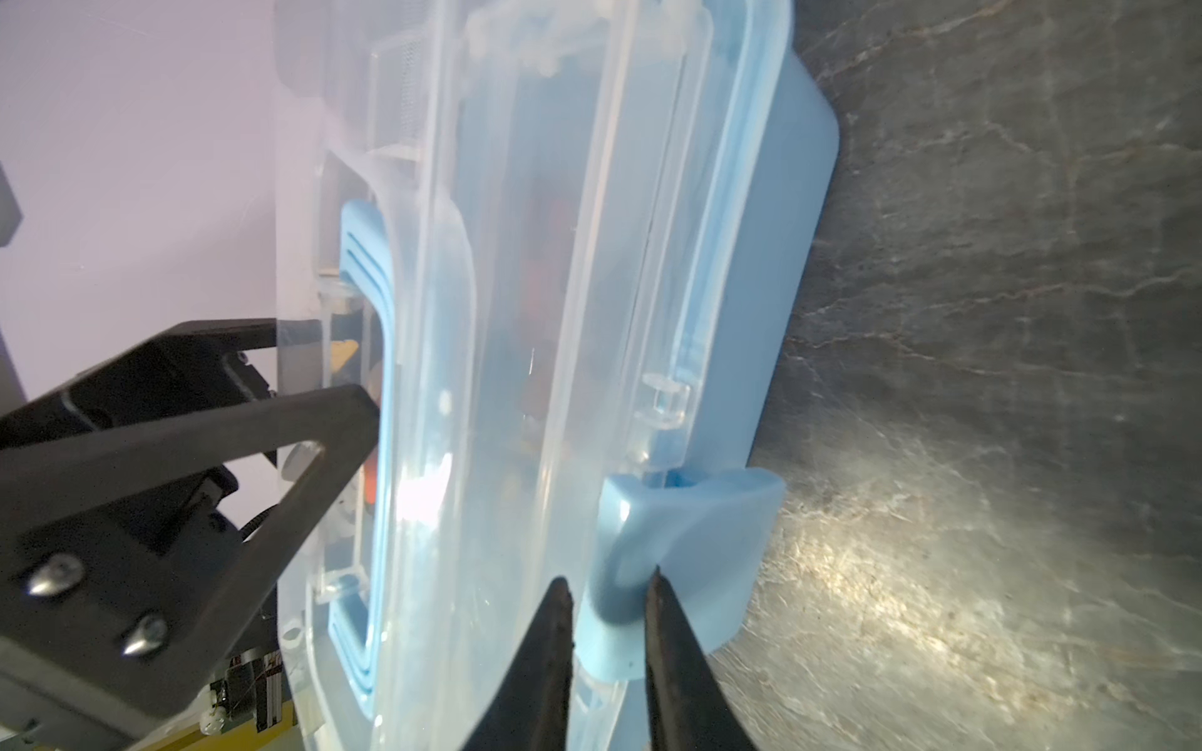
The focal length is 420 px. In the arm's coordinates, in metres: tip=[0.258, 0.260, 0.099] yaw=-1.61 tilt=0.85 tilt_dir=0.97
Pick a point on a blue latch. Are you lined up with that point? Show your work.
Blue latch: at (696, 547)
Going straight down, the gripper lands at: (604, 607)
Gap right in the image ≈ 0.015 m
Gap up in the image ≈ 0.012 m
Image right, in the arm's axes = (cos(yaw), sin(yaw)) = (cos(-1.61), sin(-1.61)) = (-0.039, -0.999)
Image up, in the arm's axes = (-sin(yaw), cos(yaw)) = (0.999, -0.039)
Move = gap right * image right + gap up * image up = 0.015 * (-0.039, -0.999) + 0.012 * (0.999, -0.039) = (0.011, -0.015) m
New position = tip + move = (0.258, 0.260) + (0.011, -0.015) = (0.269, 0.245) m
Length of the move = sqrt(0.011^2 + (-0.015)^2) = 0.019 m
Lined up (within 0.02 m)? 0.019 < 0.02, so yes
